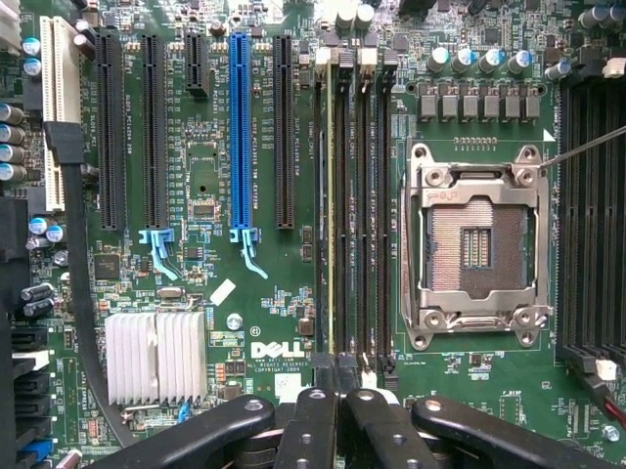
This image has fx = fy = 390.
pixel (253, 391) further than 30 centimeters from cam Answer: no
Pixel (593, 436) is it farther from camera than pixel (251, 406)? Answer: yes
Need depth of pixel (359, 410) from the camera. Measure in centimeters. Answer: 10.1
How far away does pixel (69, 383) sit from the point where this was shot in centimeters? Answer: 18.8
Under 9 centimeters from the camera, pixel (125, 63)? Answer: no
